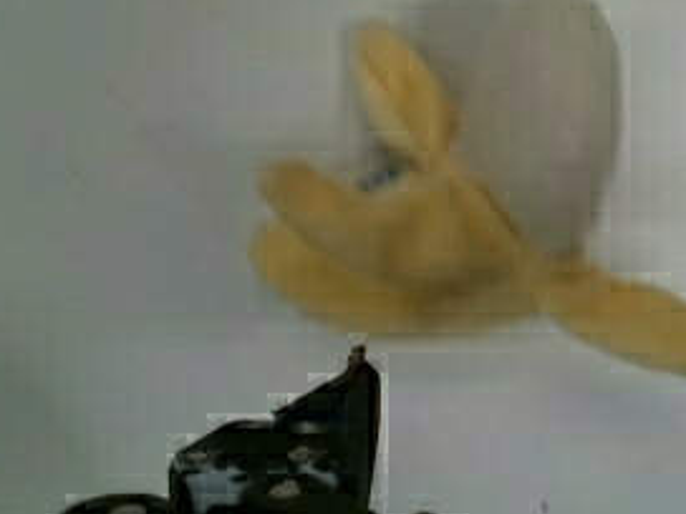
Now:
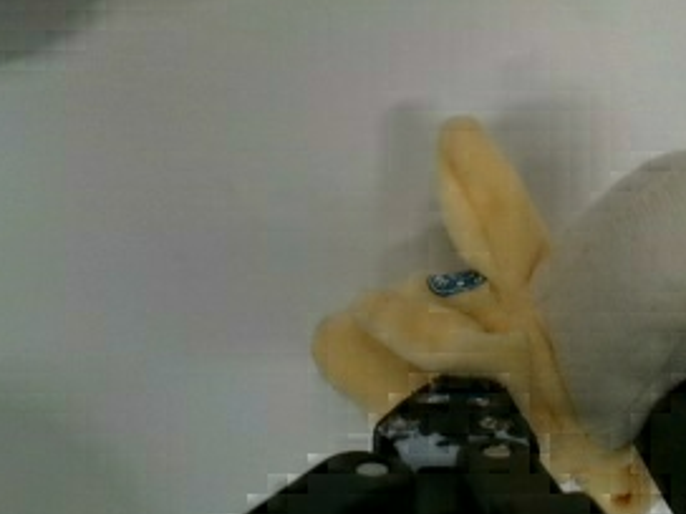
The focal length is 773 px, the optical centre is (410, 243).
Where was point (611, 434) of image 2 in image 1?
moved
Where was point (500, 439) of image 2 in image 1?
on the gripper
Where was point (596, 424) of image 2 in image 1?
moved
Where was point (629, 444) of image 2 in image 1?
moved
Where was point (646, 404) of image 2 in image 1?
moved
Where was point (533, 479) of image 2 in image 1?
on the gripper
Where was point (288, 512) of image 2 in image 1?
on the gripper
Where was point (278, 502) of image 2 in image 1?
on the gripper
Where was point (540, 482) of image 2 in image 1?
on the gripper
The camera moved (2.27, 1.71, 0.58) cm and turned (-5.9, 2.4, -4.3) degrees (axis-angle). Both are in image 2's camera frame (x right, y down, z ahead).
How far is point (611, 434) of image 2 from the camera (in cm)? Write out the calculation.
In image 1: it moved, so can't triangulate
Depth ≈ 14.8 cm
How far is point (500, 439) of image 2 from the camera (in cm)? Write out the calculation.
In image 1: it moves with the camera, so can't triangulate
Depth ≈ 11.5 cm
